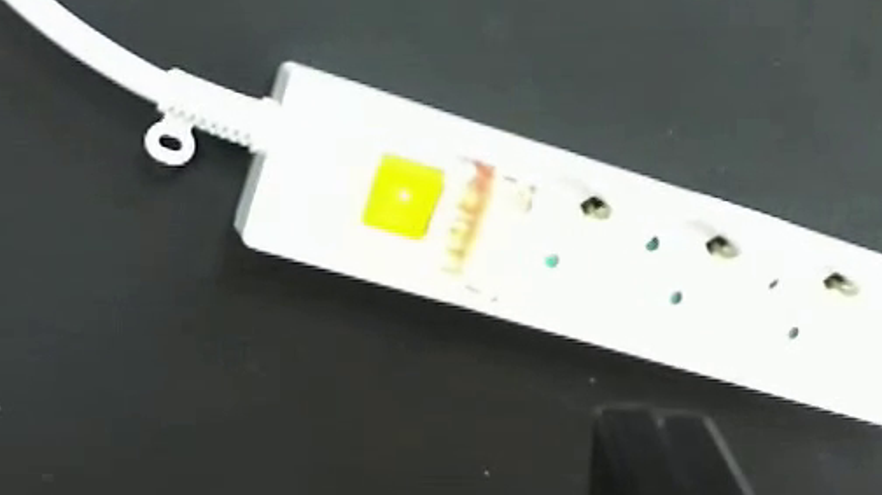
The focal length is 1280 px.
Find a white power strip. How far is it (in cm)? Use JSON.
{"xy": [399, 196], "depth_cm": 35.8}
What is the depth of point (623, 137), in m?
0.395
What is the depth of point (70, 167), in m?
0.364
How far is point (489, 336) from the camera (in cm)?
40.4
